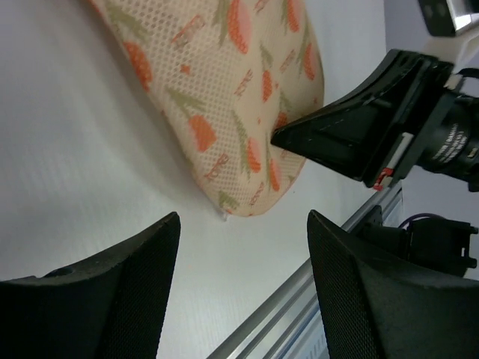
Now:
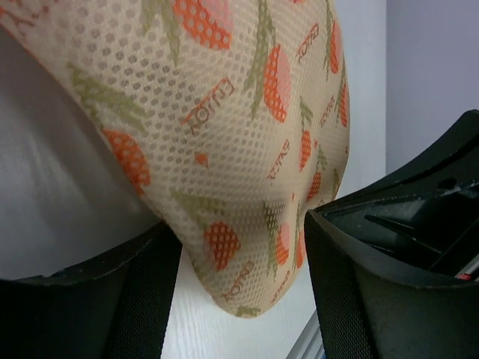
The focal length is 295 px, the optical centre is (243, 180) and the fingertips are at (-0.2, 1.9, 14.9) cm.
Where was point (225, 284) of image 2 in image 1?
[206, 165]
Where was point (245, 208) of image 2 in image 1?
[218, 111]
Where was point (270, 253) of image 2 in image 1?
[242, 155]
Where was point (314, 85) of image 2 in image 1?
[273, 36]
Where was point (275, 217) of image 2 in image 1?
[243, 126]
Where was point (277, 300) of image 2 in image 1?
[256, 208]
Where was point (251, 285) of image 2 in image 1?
[228, 175]
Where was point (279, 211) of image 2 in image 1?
[247, 124]
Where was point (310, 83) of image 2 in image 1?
[268, 32]
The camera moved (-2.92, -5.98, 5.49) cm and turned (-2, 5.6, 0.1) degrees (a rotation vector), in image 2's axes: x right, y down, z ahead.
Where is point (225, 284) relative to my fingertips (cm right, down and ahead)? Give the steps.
In image 1: (206, 165)
Lens distortion: small
Without the rotation = (206, 165) rotated by (2, -5.6, -0.1) degrees = (176, 154)
Disparity in y = 154 − 284 = -130 px
Pixels from centre = 154 − 180 = -26 px
Depth = (focal length × move down − pixels from centre × move ahead) / disparity = (295 × (-5.98) − (-26) × 5.49) / (-130) = (-1764.1 − (-142.74)) / (-130) = -1621.36 / (-130) = 12.5 cm
Right of the camera = (x − centre x) × depth / focal length = (225 − 243) × 12.5 / 295 = -0.8 cm
Down from the camera = (y − centre y) × depth / focal length = (284 − 180) × 12.5 / 295 = 4.4 cm
Offset = (right, down, depth) − fingertips = (-0.8, 4.4, 12.5) − (-0.2, 1.9, 14.9) = (-0.6, 2.5, -2.4) cm
Between the fingers? maybe
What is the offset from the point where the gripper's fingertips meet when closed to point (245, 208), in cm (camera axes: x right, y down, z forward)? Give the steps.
In image 1: (218, 111)
Lens distortion: small
Without the rotation = (218, 111) rotated by (2, -5.6, -0.1) degrees = (188, 99)
Disparity in y = 99 − 208 = -109 px
Pixels from centre = 99 − 180 = -81 px
Depth = (focal length × move down − pixels from centre × move ahead) / disparity = (295 × (-5.98) − (-81) × 5.49) / (-109) = (-1764.1 − (-444.69)) / (-109) = -1319.41 / (-109) = 12.1 cm
Right of the camera = (x − centre x) × depth / focal length = (245 − 243) × 12.1 / 295 = 0.1 cm
Down from the camera = (y − centre y) × depth / focal length = (208 − 180) × 12.1 / 295 = 1.1 cm
Offset = (right, down, depth) − fingertips = (0.1, 1.1, 12.1) − (-0.2, 1.9, 14.9) = (0.3, -0.8, -2.8) cm
Between the fingers? no
